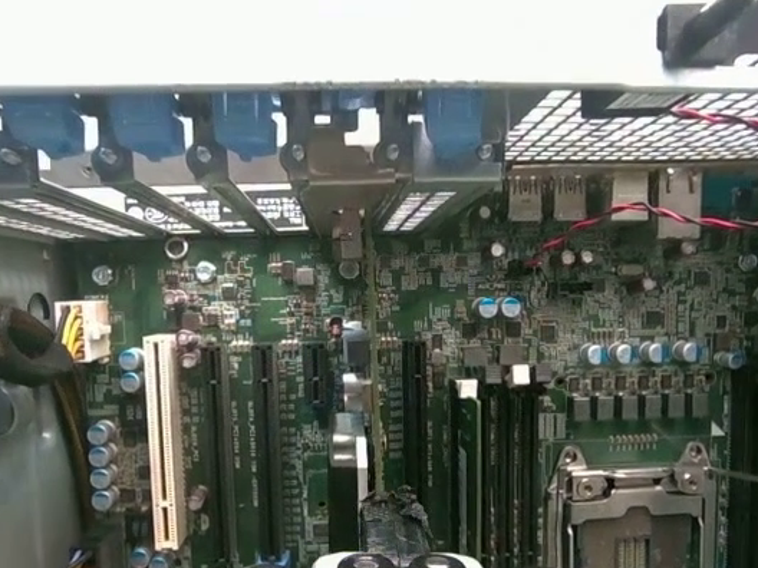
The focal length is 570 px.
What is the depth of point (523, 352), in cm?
23.8
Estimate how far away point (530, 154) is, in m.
0.19
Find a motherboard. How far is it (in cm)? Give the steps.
Position in the image: (539, 392)
Edge pixels: (88, 388), (728, 407)
Span in pixels = √((728 − 88)² + (407 − 388)²) = 640 px
True span ≈ 27.3 cm
Depth = focal length × true span ÷ span in pixels = 570 × 27.3 ÷ 640 = 24.3 cm
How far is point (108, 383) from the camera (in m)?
0.23
